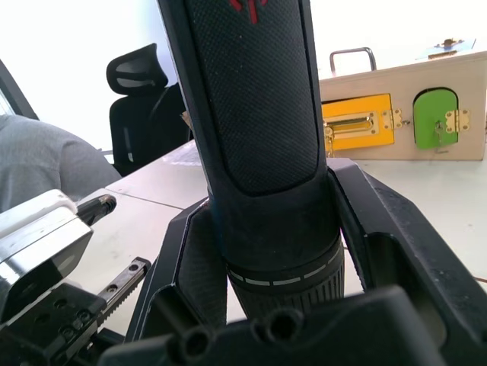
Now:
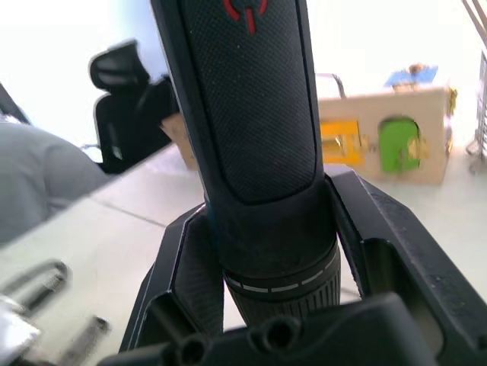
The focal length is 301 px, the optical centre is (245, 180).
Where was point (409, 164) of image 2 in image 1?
[448, 137]
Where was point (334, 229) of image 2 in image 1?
on the gripper
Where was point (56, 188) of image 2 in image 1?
[71, 183]
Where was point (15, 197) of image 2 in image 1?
[31, 190]
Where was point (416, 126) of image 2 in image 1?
[455, 96]
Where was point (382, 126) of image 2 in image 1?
[417, 98]
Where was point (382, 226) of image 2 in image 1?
on the gripper
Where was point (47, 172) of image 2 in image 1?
[63, 167]
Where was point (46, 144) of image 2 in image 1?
[62, 140]
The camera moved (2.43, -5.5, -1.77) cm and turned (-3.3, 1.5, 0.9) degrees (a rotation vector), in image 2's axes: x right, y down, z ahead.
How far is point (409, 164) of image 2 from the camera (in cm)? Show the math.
Match in image 1: (448, 137)
Lens distortion: small
Corrected for the turn = (448, 137) rotated by (3.3, -1.5, -0.9) degrees = (438, 117)
Parallax in y = 117 - 164 = -47 px
Pixels from centre = 117 - 180 = -63 px
Depth = (focal length × move down - pixels from centre × move ahead) / parallax = (301 × (-5.5) - (-63) × (-1.77)) / (-47) = (-1655.5 - 111.51) / (-47) = -1767.01 / (-47) = 37.6 cm
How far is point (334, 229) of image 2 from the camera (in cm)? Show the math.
Match in image 1: it moves with the camera, so can't triangulate
Depth ≈ 8.0 cm
